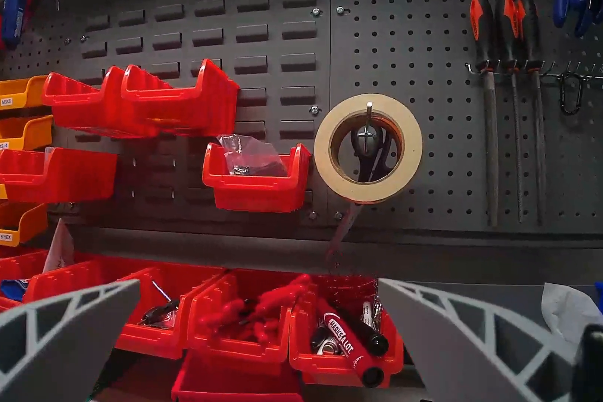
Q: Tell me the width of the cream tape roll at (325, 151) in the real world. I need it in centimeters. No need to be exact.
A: 11 centimetres.
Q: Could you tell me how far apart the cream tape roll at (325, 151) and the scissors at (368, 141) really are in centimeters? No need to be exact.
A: 8 centimetres.
